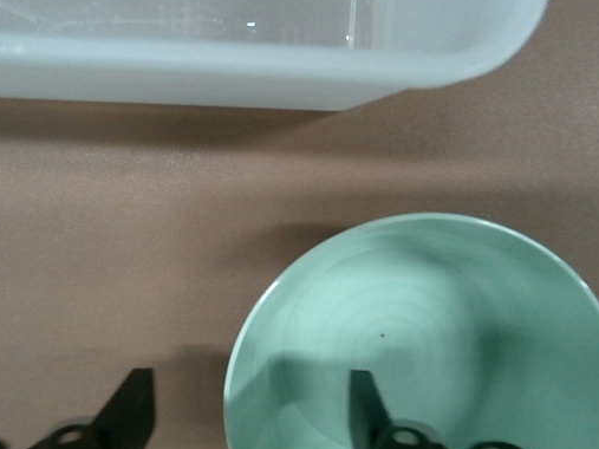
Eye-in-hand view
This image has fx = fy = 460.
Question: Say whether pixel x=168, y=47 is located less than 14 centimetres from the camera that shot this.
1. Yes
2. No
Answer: 1

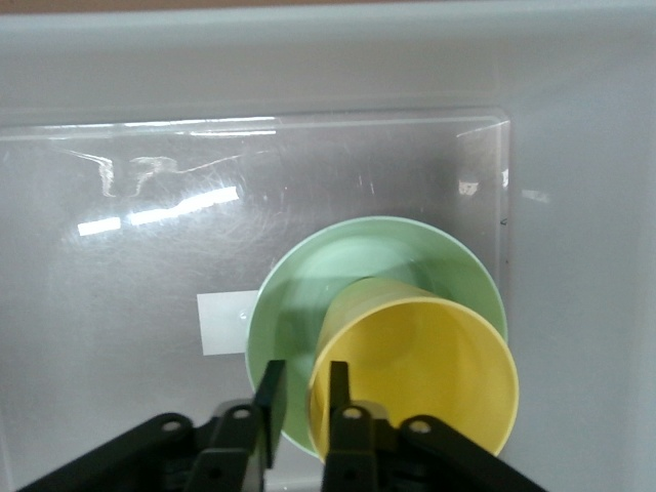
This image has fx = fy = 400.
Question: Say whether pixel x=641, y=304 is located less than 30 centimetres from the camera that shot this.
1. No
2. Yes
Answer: 2

